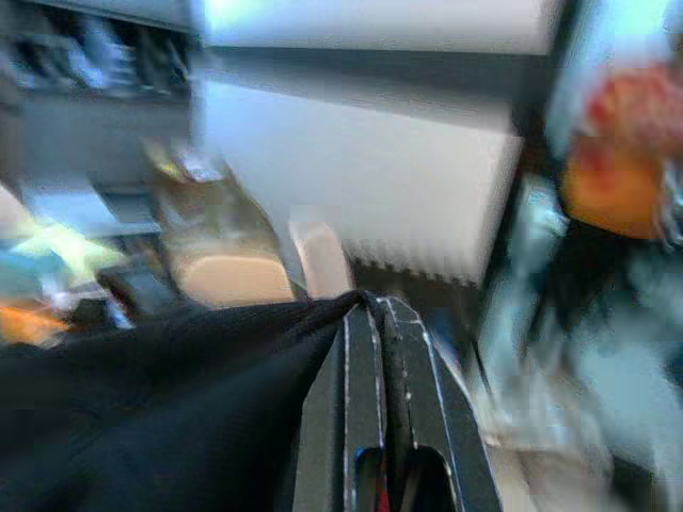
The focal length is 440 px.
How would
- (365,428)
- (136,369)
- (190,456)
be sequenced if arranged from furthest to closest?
(136,369) > (190,456) > (365,428)

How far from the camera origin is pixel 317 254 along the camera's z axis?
0.960 m

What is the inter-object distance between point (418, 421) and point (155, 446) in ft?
0.199

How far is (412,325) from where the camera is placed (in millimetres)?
94

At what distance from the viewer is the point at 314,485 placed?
0.201 feet

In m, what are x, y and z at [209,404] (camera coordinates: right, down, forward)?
(-0.030, 0.033, 0.096)

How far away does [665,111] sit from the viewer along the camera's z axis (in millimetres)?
1035

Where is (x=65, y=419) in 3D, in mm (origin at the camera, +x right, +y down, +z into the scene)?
(-77, 46, 120)

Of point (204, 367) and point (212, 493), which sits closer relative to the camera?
point (212, 493)

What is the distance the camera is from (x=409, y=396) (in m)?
0.073

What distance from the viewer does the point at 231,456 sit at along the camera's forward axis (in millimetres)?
87

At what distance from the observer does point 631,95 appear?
1.047 m

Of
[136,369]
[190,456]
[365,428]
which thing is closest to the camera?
[365,428]

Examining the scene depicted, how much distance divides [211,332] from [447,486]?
0.245 ft

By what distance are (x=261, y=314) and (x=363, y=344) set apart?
37 mm

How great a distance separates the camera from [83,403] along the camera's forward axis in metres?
0.123

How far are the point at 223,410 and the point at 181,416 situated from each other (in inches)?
0.43

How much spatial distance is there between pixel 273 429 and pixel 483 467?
0.043m

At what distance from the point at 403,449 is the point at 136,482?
61 millimetres

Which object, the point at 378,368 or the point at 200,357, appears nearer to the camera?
the point at 378,368

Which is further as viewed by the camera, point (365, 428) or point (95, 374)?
point (95, 374)

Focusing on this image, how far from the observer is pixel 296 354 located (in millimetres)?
97

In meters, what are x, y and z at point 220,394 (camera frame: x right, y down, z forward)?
(-0.028, 0.031, 0.097)
